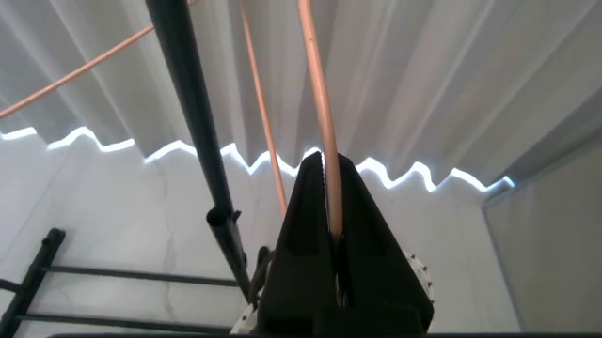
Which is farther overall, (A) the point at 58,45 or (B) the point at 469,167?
(B) the point at 469,167

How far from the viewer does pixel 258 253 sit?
1.066 meters

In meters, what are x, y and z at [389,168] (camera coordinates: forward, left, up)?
(1.217, -0.362, 0.005)

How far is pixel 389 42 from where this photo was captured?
29.68 inches

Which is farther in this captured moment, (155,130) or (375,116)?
(155,130)

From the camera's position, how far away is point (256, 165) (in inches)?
48.10

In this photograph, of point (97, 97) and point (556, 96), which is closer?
point (556, 96)

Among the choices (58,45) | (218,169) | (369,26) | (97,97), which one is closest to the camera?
(218,169)

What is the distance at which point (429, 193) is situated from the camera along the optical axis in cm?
124.9

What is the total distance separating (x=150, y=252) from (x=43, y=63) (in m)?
0.669

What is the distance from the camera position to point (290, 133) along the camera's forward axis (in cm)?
107.4

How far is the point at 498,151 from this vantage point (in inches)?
40.90

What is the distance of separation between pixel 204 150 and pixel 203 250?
2.872ft

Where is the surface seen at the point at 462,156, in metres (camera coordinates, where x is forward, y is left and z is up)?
(1.086, -0.584, 0.048)

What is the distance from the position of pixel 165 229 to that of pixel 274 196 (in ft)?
1.341

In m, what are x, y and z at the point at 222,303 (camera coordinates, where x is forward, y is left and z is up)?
(0.979, 0.247, -0.433)

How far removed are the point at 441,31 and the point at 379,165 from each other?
0.598 m

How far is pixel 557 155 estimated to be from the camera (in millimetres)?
957

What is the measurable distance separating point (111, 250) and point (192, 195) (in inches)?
12.62

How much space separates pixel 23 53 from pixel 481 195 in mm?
1679

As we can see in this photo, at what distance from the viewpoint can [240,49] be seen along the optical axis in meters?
0.803

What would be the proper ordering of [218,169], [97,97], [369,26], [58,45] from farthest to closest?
1. [97,97]
2. [58,45]
3. [369,26]
4. [218,169]

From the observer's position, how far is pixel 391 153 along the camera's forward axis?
1.144 meters
